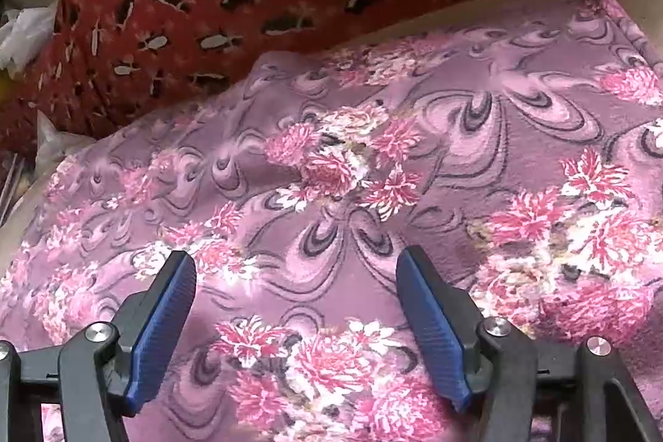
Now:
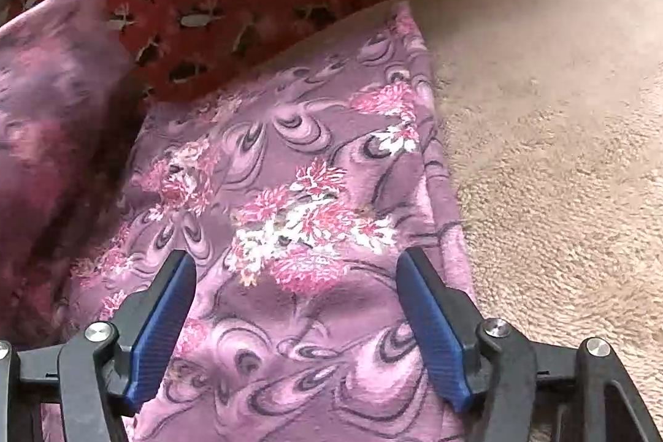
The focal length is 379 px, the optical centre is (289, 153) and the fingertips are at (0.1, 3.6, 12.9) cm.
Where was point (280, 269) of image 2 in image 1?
[571, 318]
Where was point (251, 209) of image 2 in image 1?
[507, 223]
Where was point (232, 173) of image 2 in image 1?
[454, 162]
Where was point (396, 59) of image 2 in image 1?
[620, 42]
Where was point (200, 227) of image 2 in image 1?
[389, 235]
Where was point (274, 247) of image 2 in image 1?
[557, 284]
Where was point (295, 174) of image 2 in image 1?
[563, 171]
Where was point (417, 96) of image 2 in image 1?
out of view
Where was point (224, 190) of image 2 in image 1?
[445, 188]
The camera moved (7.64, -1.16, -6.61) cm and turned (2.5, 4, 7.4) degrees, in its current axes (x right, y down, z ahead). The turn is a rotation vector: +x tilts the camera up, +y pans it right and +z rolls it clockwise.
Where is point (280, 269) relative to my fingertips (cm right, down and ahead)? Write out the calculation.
Match in image 1: (571, 318)
Lens distortion: too large to triangulate
Depth ≈ 14.3 cm
Right of the camera = (x - centre x) · depth / focal length = (280 - 289) · 14.3 / 379 = -0.3 cm
Down from the camera = (y - centre y) · depth / focal length = (269 - 153) · 14.3 / 379 = 4.4 cm
Offset = (right, down, depth) - fingertips = (-0.3, 4.4, 14.3) - (0.1, 3.6, 12.9) = (-0.4, 0.8, 1.4) cm
If I closed now, would that point be between the fingertips? maybe
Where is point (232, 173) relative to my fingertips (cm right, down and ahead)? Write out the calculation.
Match in image 1: (454, 162)
Lens distortion: small
With the camera's turn undone = (454, 162) rotated by (-2.5, -4, -7.4) degrees = (424, 159)
Disparity in x = 424 - 232 = 192 px
Pixels from centre = 424 - 289 = 135 px
Depth = (focal length · move right - pixels from centre · move ahead) / disparity = (379 · 7.64 - 135 · (-6.61)) / 192 = (2895.56 - (-892.35)) / 192 = 3787.91 / 192 = 19.7 cm
Right of the camera = (x - centre x) · depth / focal length = (232 - 289) · 19.7 / 379 = -3.0 cm
Down from the camera = (y - centre y) · depth / focal length = (173 - 153) · 19.7 / 379 = 1.0 cm
Offset = (right, down, depth) - fingertips = (-3.0, 1.0, 19.7) - (0.1, 3.6, 12.9) = (-3.1, -2.6, 6.8) cm
If I closed now, would that point be between the fingertips? no
